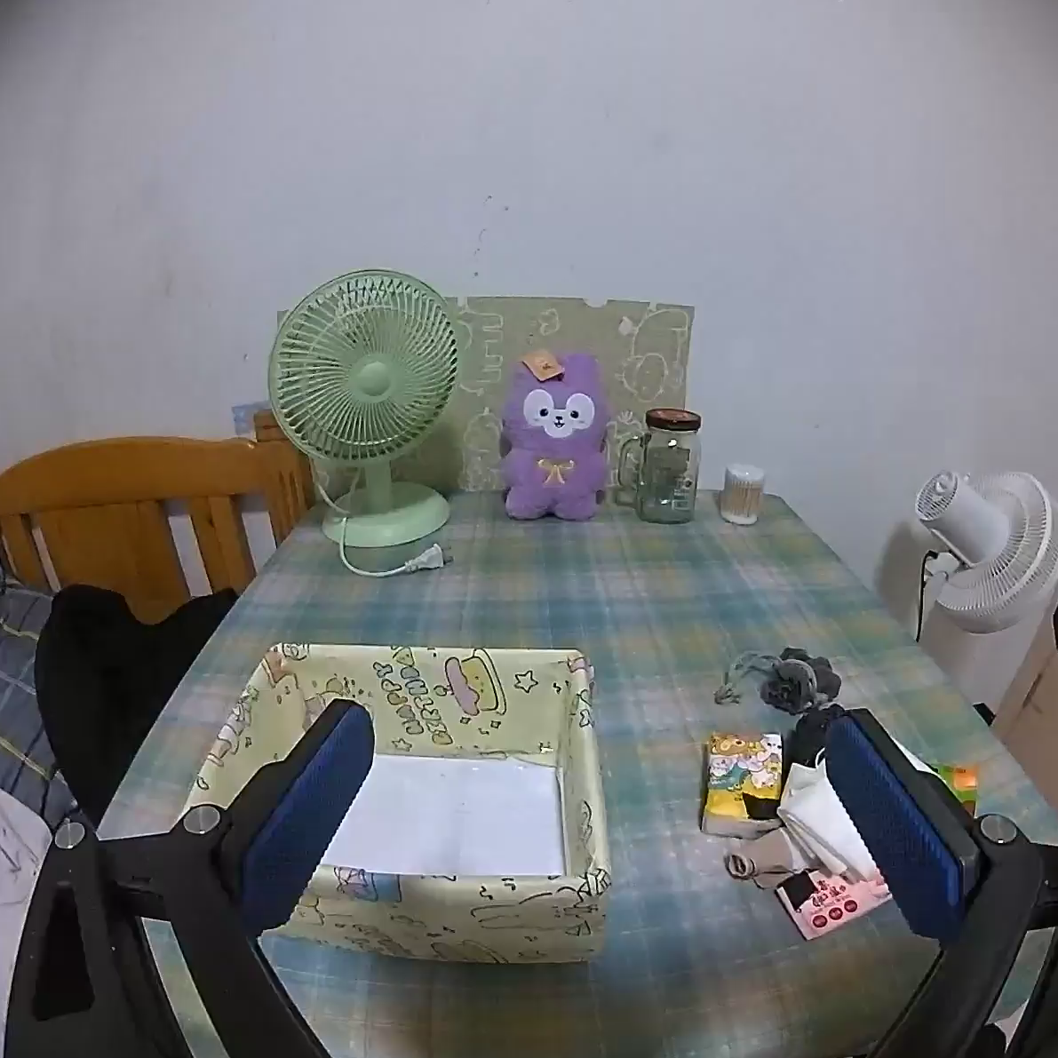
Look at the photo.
### Determine the physical width of the purple plush toy.
12.9 centimetres.

### what depth is the purple plush toy at
67.8 centimetres.

### depth from camera for the green desk fan seen at (365, 353)
49.4 centimetres.

### Between the yellow patterned box seen at (434, 703) and the white floor fan seen at (1001, 530), which is at greater depth?
The white floor fan.

